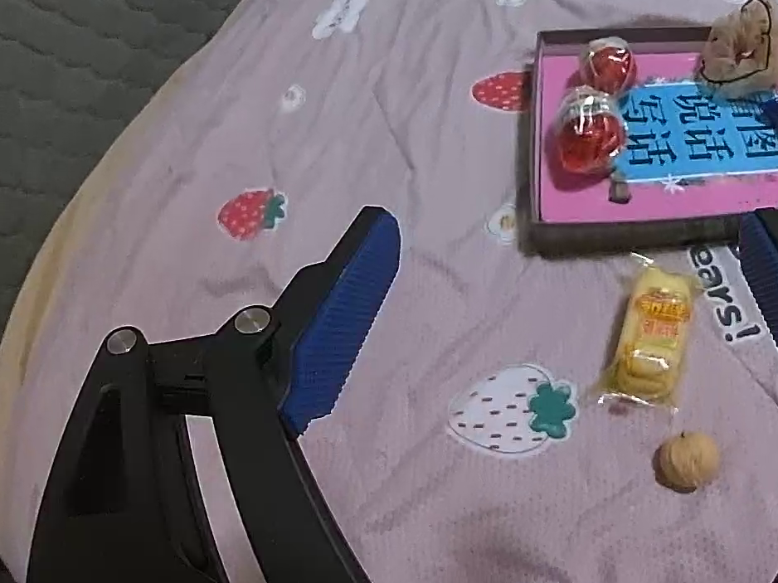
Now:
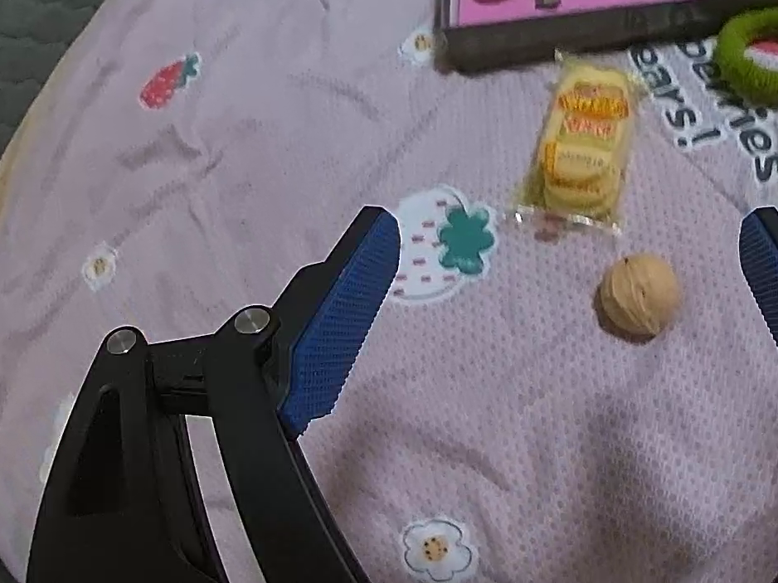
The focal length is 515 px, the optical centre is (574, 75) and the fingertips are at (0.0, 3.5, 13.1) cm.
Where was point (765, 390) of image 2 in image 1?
[775, 529]
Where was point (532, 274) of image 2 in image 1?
[605, 439]
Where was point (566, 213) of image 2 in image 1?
[635, 396]
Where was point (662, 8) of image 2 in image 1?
[719, 216]
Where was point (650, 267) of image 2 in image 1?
[701, 441]
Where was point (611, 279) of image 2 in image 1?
[671, 448]
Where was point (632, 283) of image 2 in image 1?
[688, 453]
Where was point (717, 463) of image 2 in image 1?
[737, 578]
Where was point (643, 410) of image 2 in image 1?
[686, 541]
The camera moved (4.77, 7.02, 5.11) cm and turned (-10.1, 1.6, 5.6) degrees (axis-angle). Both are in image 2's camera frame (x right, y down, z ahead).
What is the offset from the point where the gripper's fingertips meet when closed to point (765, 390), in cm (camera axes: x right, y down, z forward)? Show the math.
Match in image 1: (775, 529)
Lens distortion: too large to triangulate
Depth by eye ≈ 17.0 cm
Right of the camera ≈ 7.8 cm
Down from the camera ≈ 12.8 cm
From the fingertips = (right, down, depth) − fingertips = (7.8, 12.8, 17.0) − (0.0, 3.5, 13.1) = (7.8, 9.3, 3.9) cm
If I closed now, would that point be between the fingertips? no
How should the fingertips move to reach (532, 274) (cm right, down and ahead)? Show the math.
Match in image 1: (605, 439)
Lens distortion: too large to triangulate
Depth by eye ≈ 22.0 cm
Right of the camera ≈ -1.9 cm
Down from the camera ≈ 9.0 cm
From the fingertips = (right, down, depth) − fingertips = (-1.9, 9.0, 22.0) − (0.0, 3.5, 13.1) = (-1.9, 5.5, 8.9) cm
If I closed now, would that point be between the fingertips? no
